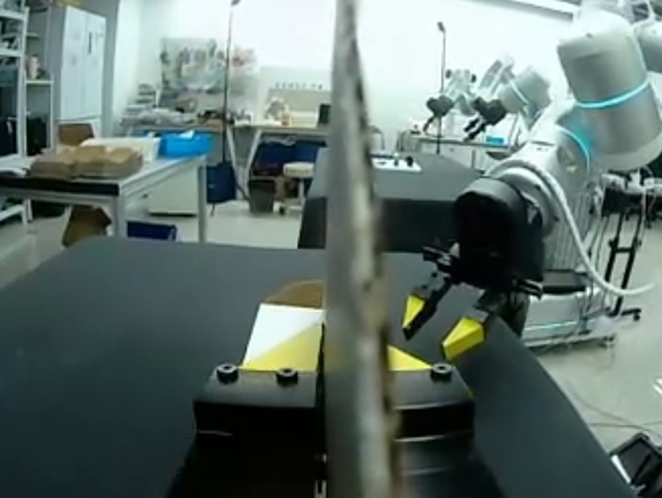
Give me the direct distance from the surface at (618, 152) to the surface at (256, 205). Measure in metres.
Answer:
3.6 m
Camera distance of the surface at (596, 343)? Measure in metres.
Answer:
1.8 m
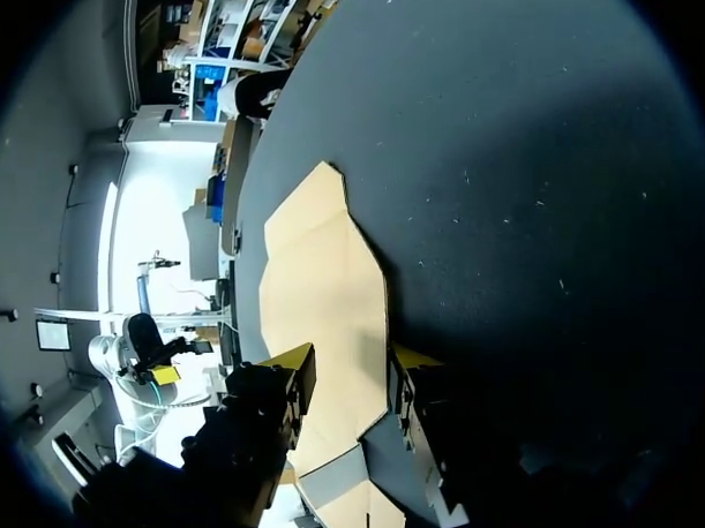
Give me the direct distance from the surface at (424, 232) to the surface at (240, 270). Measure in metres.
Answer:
0.6 m
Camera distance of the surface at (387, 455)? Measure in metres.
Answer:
0.1 m
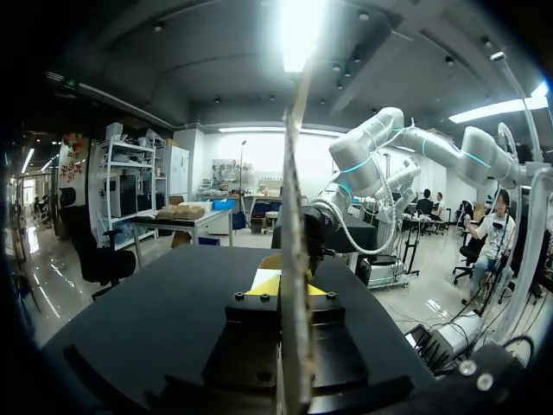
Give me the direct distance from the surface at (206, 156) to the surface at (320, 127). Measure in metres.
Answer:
3.2 m
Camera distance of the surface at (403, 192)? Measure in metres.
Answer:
1.5 m
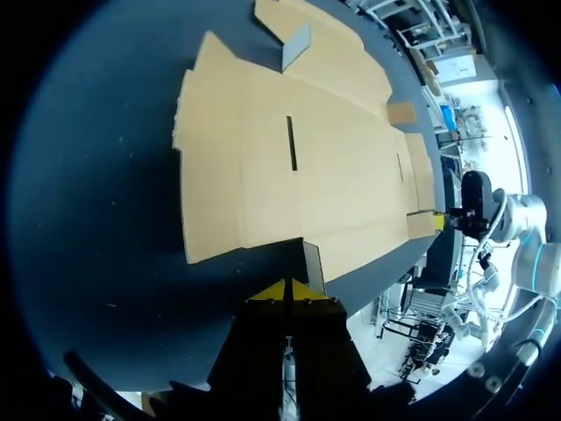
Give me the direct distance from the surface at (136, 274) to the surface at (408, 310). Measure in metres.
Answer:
2.2 m
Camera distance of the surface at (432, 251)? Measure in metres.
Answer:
0.9 m
